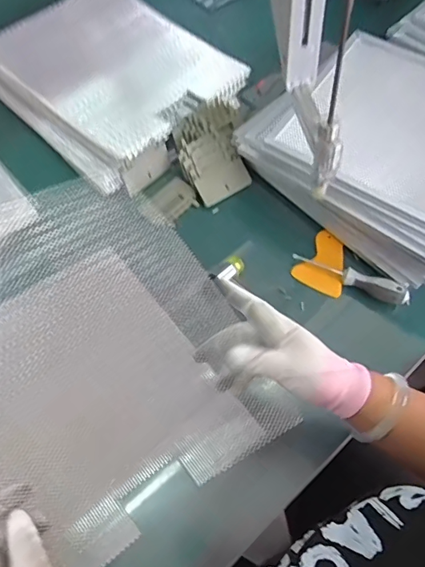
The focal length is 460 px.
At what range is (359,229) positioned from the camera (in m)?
0.61

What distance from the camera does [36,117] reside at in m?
0.73

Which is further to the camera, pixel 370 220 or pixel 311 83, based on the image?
pixel 370 220

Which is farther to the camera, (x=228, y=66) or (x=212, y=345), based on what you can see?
(x=228, y=66)

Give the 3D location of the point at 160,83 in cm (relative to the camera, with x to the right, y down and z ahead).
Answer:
(-8.3, -31.2, 77.0)

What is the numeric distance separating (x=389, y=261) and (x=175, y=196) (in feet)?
1.03

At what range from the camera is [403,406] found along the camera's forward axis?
17.07 inches

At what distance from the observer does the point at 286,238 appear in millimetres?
739

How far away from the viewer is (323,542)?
31.8 centimetres

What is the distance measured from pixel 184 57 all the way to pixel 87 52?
0.538 feet

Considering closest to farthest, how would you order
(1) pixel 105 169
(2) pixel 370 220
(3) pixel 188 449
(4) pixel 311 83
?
(4) pixel 311 83
(3) pixel 188 449
(2) pixel 370 220
(1) pixel 105 169

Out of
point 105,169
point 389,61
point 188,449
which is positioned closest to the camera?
point 188,449

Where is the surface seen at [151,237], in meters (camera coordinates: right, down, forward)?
(-0.062, -0.045, 0.478)

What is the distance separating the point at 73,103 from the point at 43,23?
183 millimetres

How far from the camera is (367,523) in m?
0.31

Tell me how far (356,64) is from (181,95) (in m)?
0.28

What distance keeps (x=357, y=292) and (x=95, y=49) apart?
581mm

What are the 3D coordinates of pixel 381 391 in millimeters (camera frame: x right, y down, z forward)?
(165, 107, 436)

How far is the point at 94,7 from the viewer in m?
0.81

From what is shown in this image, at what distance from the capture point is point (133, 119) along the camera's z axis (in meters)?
0.69

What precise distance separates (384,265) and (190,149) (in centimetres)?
31.9

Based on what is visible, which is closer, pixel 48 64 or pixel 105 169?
pixel 105 169

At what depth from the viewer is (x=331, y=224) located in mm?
651
